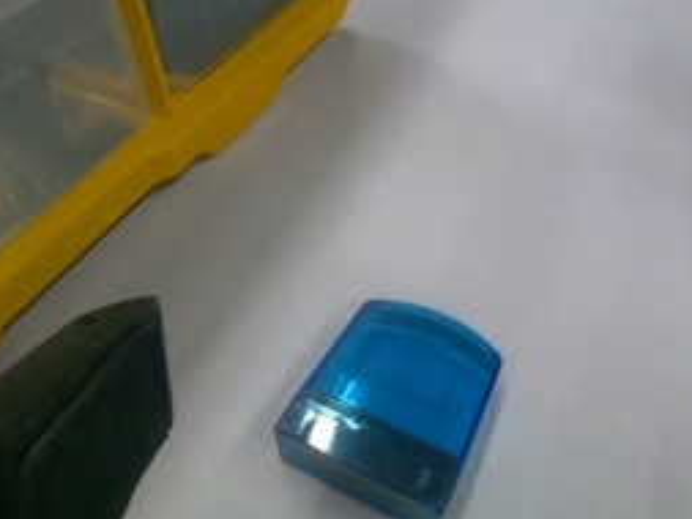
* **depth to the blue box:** 6.5 inches
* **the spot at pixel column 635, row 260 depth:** 9.1 inches
